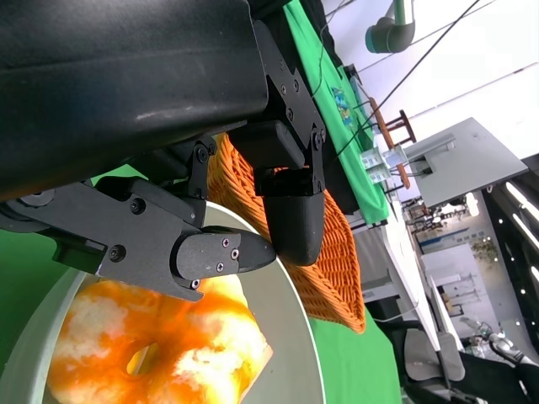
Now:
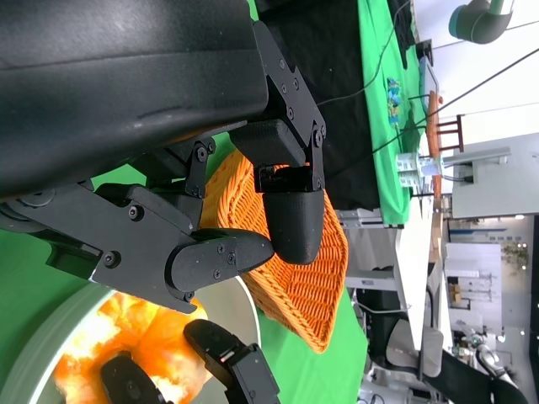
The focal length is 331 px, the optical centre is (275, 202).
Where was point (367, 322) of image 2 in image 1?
hidden
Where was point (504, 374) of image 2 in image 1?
[524, 357]
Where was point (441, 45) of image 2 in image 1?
[363, 67]
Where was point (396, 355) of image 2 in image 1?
[416, 369]
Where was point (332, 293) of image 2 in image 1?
[350, 273]
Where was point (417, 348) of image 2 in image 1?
[437, 349]
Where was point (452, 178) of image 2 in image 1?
[412, 174]
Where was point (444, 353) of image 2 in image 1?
[461, 353]
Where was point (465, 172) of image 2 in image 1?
[422, 167]
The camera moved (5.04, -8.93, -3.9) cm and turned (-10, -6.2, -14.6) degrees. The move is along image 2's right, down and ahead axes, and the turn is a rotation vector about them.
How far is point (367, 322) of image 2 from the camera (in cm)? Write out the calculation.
Match in image 1: hidden, so can't triangulate
Estimated depth: about 189.2 cm
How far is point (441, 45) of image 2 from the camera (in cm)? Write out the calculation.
Match in image 1: (363, 67)
Lens distortion: small
Without the rotation = (363, 67) rotated by (10, 6.2, 14.6) degrees = (456, 23)
Shift in y = 23 - 45 = -22 px
Pixels from centre = 23 - 202 = -179 px
Depth = (focal length * move down - pixels from centre * move ahead) / shift = (331 * (-8.93) - (-179) * (-3.9)) / (-22) = (-2955.83 - 698.1) / (-22) = -3653.93 / (-22) = 166.1 cm
